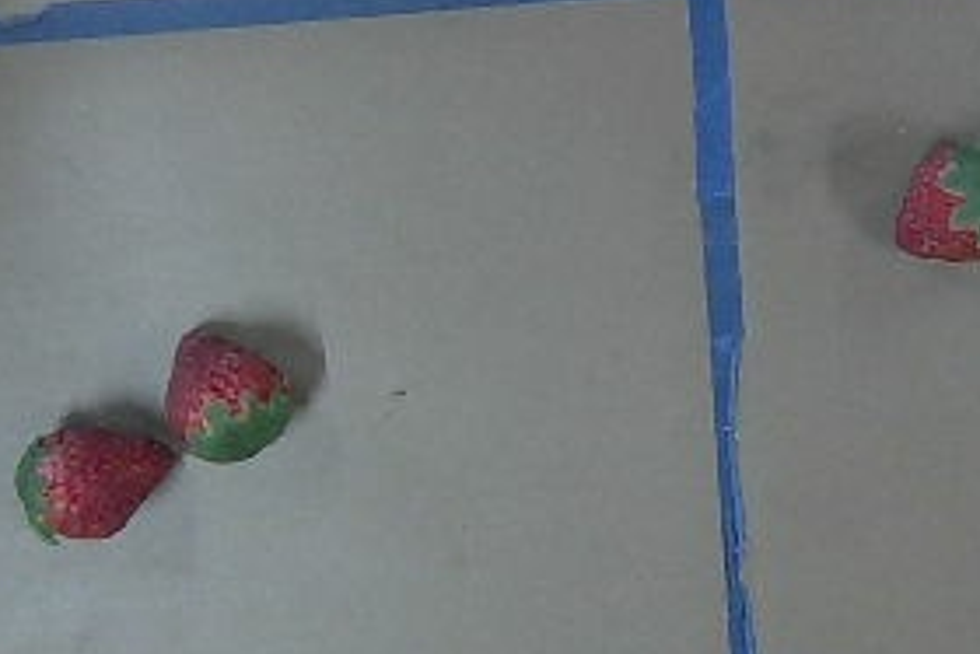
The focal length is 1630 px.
Measure the width of the strawberry at <82, 477> from the image. Give it in cm. Just the number. -> 3.4
What's the depth to the strawberry at <82, 477>? Give it in cm. Just the number. -> 42.5
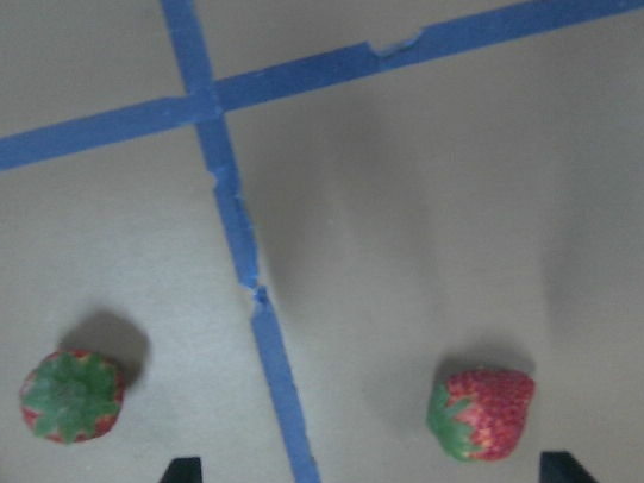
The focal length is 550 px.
What's the depth to the strawberry at <479, 409>? Give it in cm. Just the number. -> 17.8
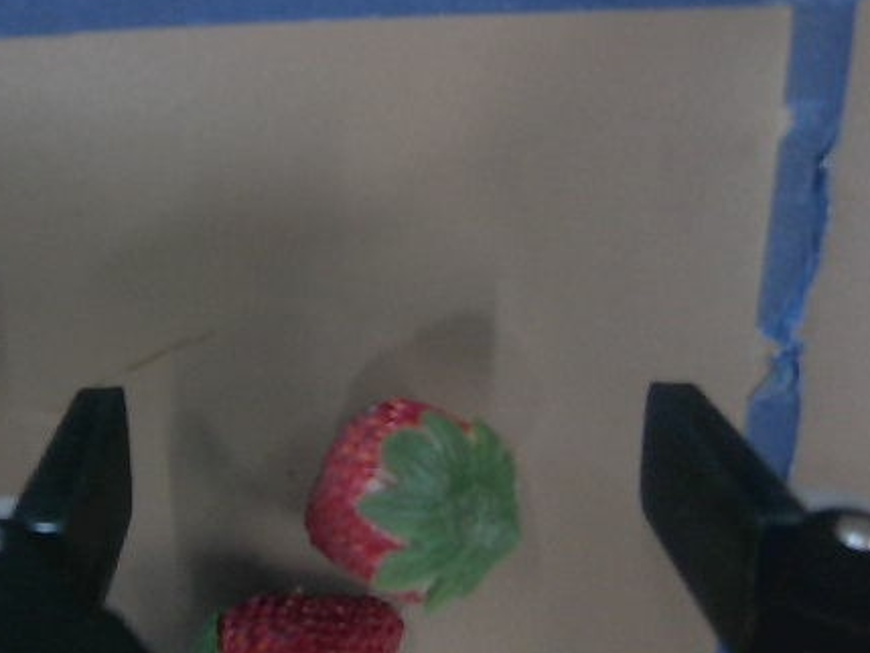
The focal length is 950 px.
What's the depth to the strawberry at <410, 510>? Give it in cm. Just the number. -> 13.9
